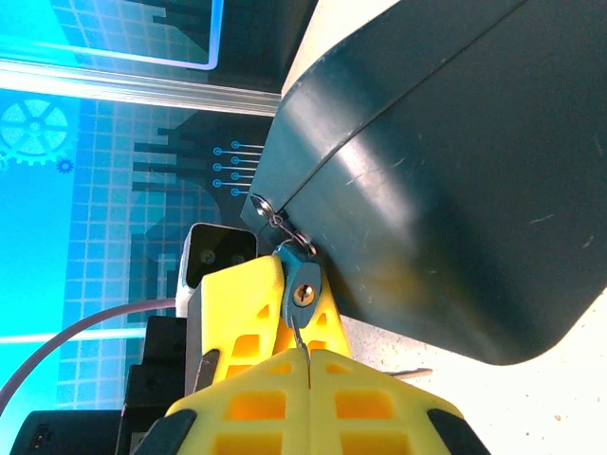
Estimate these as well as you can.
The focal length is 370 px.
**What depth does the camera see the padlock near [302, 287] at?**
12.8 cm.

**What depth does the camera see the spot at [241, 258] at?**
22.4 cm.

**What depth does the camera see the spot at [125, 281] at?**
71.6 cm.

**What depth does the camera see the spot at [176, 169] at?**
78.2 cm.

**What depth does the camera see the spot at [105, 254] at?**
71.5 cm.

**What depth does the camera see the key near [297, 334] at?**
12.8 cm.

